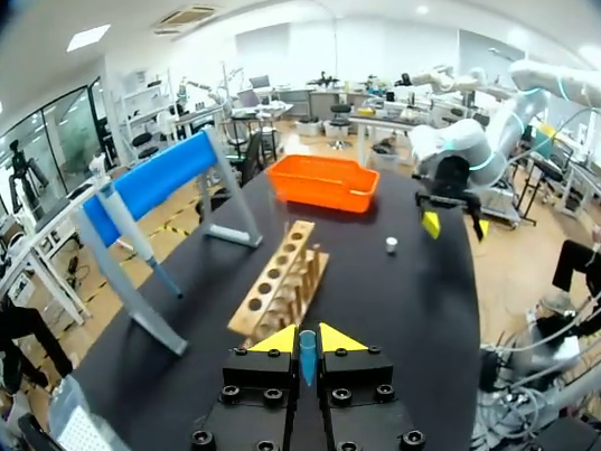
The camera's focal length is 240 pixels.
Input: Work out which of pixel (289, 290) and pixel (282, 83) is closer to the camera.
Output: pixel (289, 290)
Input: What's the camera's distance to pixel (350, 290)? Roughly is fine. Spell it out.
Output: forty-two centimetres
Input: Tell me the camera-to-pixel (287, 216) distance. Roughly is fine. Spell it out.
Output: sixty-two centimetres
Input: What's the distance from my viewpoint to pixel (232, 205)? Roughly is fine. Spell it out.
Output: sixty-nine centimetres
